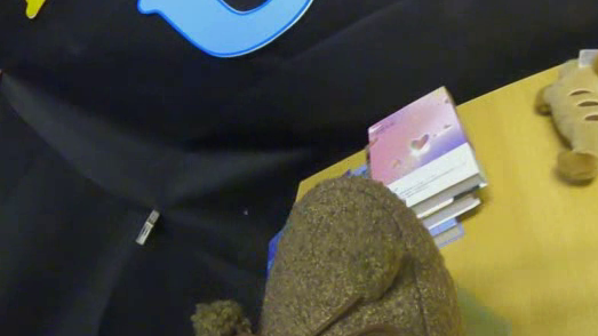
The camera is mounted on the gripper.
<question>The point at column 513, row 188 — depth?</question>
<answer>46.6 cm</answer>
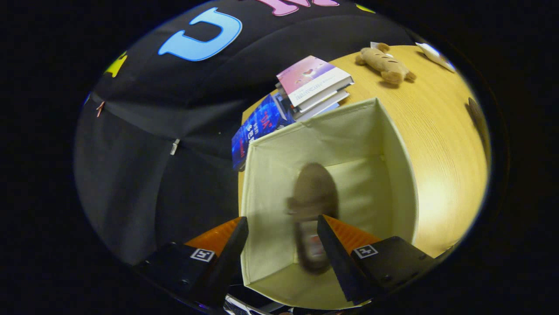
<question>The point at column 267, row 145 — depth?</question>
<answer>22.4 cm</answer>
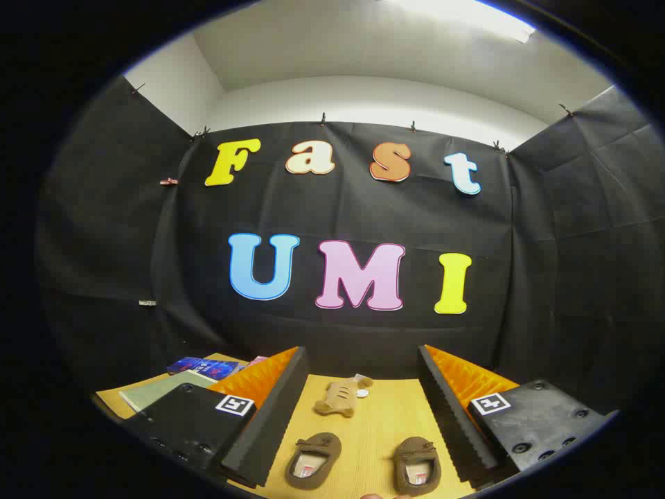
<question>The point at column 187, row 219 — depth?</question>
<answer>103.3 cm</answer>
